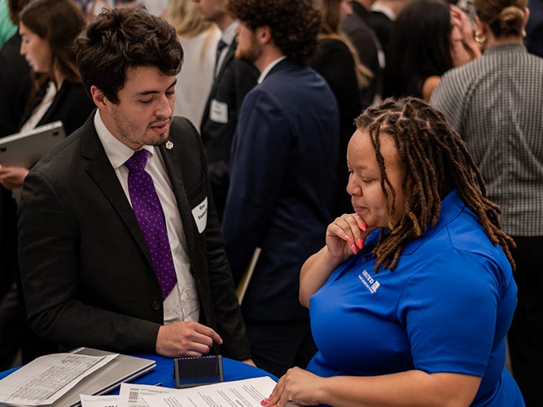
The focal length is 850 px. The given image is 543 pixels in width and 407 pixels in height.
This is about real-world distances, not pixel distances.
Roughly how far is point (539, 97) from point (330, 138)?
0.76 m

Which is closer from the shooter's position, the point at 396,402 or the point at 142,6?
the point at 396,402

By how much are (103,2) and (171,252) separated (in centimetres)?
465

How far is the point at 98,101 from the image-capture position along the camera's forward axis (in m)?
2.23

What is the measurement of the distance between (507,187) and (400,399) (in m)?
1.60

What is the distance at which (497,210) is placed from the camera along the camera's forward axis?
1.96m

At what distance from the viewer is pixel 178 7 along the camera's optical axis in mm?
4365

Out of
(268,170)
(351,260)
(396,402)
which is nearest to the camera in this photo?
(396,402)

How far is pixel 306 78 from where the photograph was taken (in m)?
3.15

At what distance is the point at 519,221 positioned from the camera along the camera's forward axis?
3.16 m

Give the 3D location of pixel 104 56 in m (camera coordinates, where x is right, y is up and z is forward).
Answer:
(-0.42, 0.37, 2.13)

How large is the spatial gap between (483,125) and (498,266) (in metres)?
1.40

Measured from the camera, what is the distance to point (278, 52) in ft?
10.4

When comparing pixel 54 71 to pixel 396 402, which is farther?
pixel 54 71

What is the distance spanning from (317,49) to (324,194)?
0.56 metres

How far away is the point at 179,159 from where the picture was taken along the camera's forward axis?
8.03ft

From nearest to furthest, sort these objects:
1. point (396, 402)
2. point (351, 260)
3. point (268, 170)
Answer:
point (396, 402)
point (351, 260)
point (268, 170)

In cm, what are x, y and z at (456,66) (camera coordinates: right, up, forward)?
(87, 65, 401)

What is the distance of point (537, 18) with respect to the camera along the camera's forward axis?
427 centimetres

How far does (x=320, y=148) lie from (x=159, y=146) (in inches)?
34.1

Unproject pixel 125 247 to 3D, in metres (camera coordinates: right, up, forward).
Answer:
(-0.38, -0.11, 2.23)

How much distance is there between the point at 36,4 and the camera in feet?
11.4

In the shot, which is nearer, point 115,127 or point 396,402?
point 396,402
